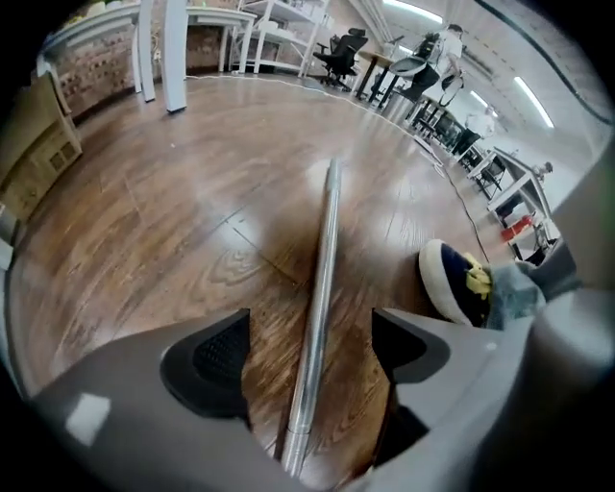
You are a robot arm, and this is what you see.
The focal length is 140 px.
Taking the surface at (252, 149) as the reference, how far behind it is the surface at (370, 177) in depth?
Roughly 6.4cm
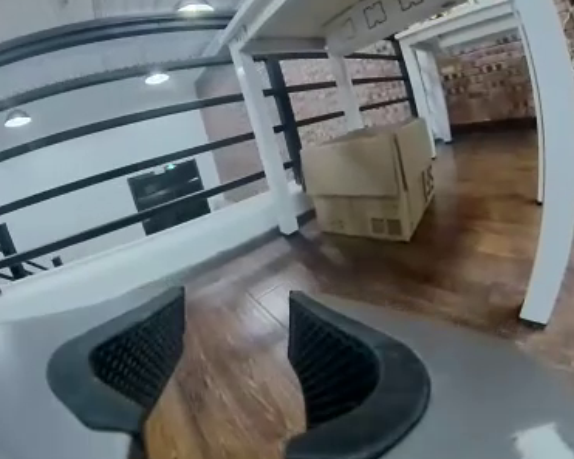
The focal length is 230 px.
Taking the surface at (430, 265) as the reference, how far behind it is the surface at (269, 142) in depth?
Roughly 20.9cm
